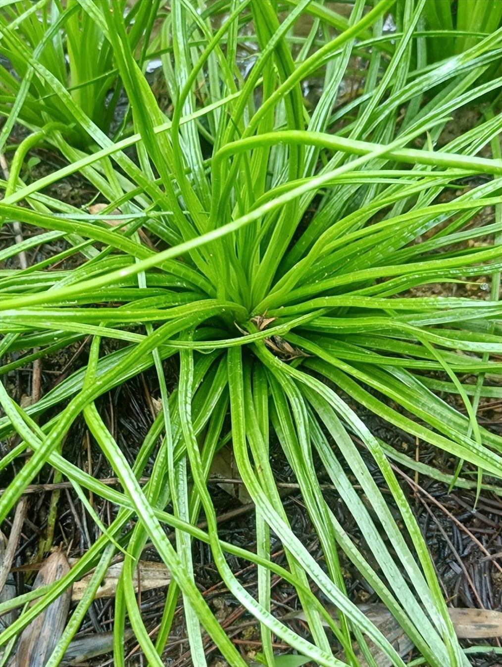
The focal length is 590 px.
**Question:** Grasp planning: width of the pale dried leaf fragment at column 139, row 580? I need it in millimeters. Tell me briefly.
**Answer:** Measured across, the pale dried leaf fragment at column 139, row 580 comes to 21 millimetres.

